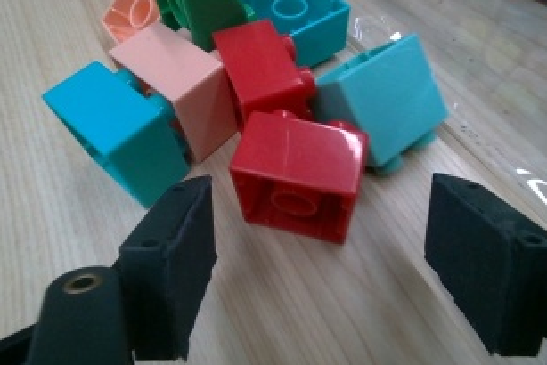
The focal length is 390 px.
Is the red block located at [298, 162] wider than what fits between fingers that open to 2 centimeters? Write 1 for yes and 0 for no.
1

Imagine someone sliding the red block located at [298, 162] over to the blue building block located at [116, 121]. Right or left, in the image?
left

